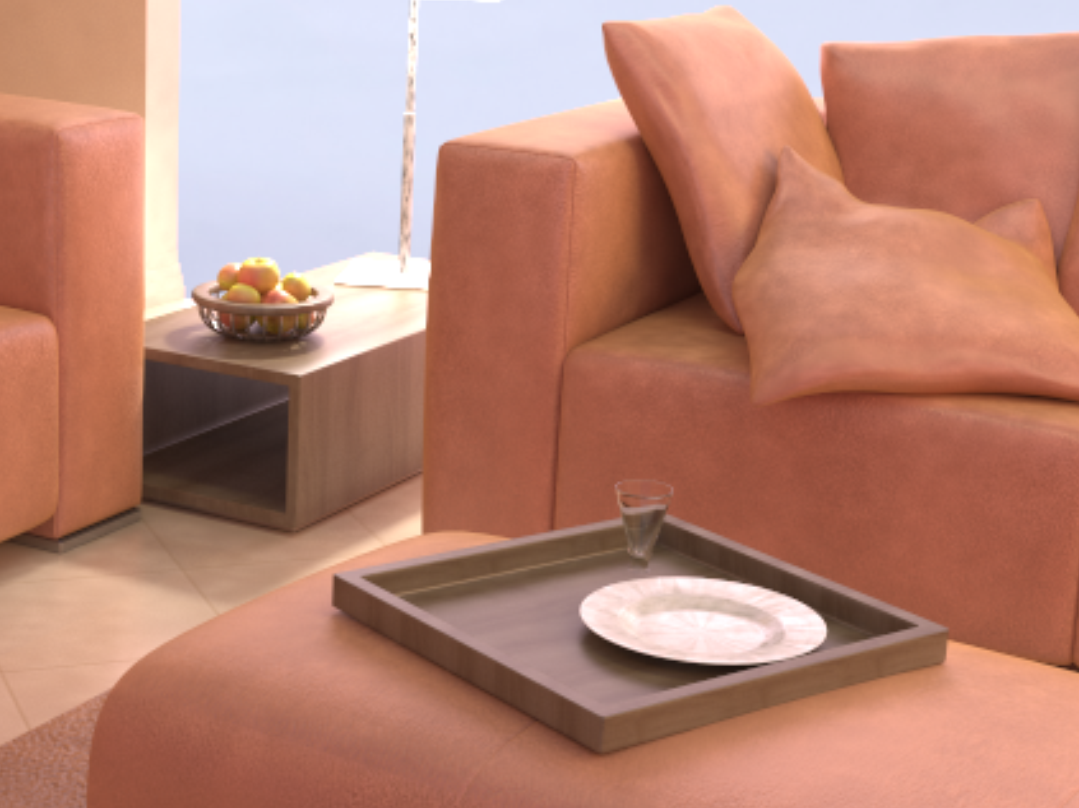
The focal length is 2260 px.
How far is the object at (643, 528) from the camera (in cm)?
239.5
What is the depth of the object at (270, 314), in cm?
376.0
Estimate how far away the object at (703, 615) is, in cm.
221.9
